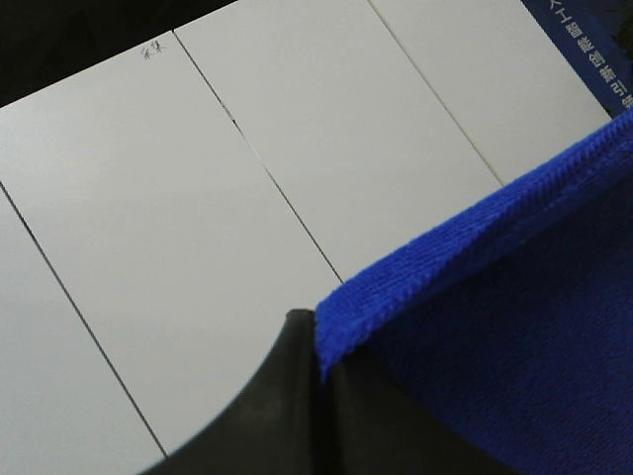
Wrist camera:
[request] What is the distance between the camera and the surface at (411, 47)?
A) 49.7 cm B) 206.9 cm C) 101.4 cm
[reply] C
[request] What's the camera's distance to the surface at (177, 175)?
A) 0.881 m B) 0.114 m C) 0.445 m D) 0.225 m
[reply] A
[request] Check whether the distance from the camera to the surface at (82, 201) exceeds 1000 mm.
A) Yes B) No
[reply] B
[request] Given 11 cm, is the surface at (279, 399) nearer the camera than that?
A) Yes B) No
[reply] A
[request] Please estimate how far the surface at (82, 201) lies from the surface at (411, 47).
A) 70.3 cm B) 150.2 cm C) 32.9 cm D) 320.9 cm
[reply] A
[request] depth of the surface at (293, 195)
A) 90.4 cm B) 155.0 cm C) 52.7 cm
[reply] A
